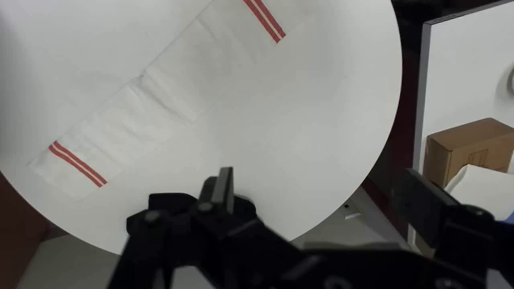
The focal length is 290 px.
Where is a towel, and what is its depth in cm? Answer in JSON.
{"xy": [239, 28], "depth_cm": 56.7}
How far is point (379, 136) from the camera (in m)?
0.759
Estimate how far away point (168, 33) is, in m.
0.551
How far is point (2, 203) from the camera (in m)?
1.118
